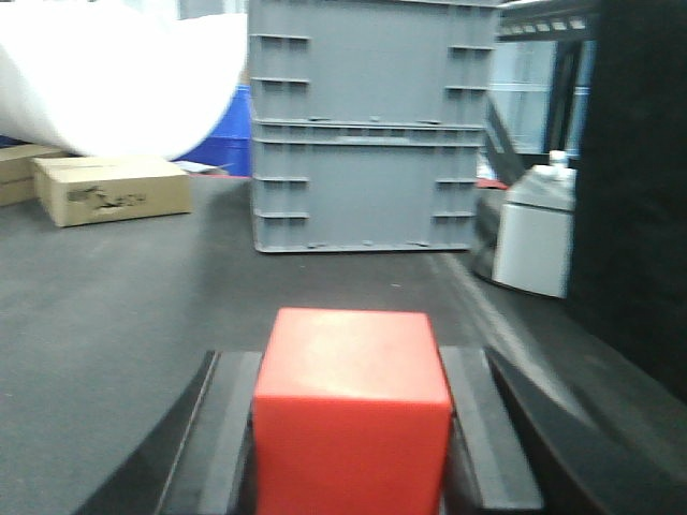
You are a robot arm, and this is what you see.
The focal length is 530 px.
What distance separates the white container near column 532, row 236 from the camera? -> approx. 0.758m
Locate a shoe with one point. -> not in frame
